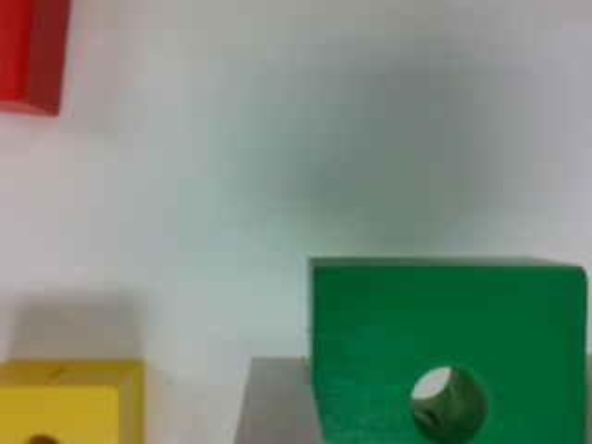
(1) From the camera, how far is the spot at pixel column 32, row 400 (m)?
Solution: 0.179 metres
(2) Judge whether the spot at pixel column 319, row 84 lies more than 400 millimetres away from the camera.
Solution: No
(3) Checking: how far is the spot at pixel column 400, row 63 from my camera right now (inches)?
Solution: 8.0 inches
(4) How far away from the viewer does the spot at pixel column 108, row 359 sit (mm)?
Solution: 207 millimetres
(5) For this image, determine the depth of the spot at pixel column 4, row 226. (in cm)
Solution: 20.5 centimetres
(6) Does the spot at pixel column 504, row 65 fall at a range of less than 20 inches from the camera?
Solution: Yes
